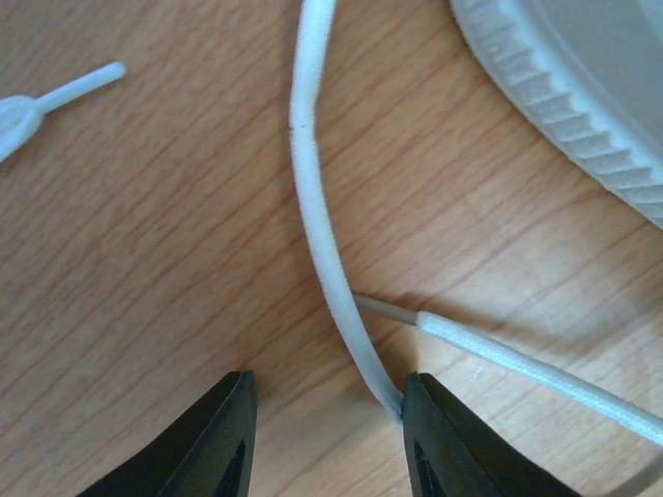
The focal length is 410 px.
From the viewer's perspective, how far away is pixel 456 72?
0.082 metres

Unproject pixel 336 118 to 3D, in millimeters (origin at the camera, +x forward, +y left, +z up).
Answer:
(83, -2, 27)

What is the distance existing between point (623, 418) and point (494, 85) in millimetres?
84

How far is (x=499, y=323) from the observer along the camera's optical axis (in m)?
0.095

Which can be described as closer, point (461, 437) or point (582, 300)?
point (461, 437)

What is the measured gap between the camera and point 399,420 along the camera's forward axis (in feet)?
0.323

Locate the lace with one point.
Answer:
(311, 207)

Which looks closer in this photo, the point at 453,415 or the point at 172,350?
the point at 453,415

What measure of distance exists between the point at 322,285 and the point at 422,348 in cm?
2.9

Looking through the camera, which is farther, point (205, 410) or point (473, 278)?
point (473, 278)

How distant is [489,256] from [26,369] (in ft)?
0.364

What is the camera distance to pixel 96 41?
7.9cm

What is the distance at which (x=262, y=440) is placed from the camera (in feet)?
0.330

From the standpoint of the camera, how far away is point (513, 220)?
3.50 inches

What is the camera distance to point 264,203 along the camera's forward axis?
3.43 inches

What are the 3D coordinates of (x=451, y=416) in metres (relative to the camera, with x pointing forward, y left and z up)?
(0.068, -0.021, -0.028)

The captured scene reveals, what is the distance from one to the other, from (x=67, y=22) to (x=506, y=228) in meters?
0.099

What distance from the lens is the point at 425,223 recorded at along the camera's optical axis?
8.9 cm
